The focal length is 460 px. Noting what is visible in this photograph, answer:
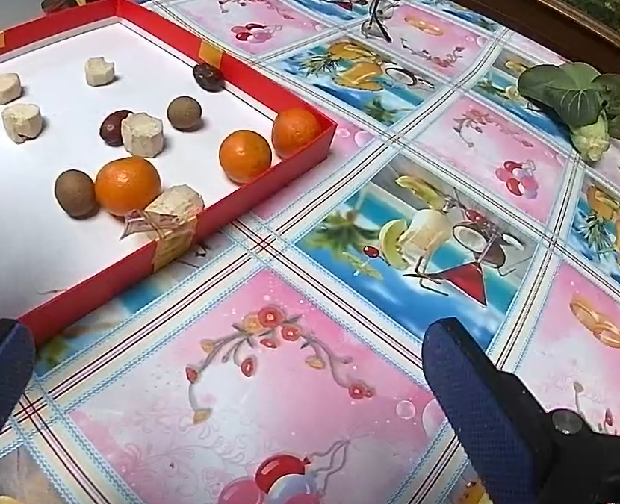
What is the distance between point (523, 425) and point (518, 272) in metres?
0.211

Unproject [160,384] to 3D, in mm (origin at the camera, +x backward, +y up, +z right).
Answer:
(-179, -57, -60)

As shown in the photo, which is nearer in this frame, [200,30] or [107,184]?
[107,184]

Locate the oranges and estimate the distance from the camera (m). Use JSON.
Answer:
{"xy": [126, 186], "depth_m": 0.208}

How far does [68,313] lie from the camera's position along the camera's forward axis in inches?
6.88

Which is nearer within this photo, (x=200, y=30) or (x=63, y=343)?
(x=63, y=343)

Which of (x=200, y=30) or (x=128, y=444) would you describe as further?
(x=200, y=30)

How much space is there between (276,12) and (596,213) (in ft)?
1.222

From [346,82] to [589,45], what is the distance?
0.961 m

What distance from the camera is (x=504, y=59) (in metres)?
0.459

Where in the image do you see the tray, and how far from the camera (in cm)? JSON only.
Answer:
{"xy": [270, 178], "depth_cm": 24.2}

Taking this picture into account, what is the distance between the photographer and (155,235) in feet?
0.647

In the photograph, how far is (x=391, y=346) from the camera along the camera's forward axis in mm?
216

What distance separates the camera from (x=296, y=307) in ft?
0.720

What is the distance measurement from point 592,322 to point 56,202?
325mm

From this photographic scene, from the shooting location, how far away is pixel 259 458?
0.169 m

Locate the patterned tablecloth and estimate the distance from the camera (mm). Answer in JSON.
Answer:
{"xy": [231, 408], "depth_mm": 180}

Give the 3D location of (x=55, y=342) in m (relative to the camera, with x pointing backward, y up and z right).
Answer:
(-0.177, -0.043, -0.109)

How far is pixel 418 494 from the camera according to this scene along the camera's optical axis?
0.171 m

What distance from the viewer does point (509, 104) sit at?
0.413 m
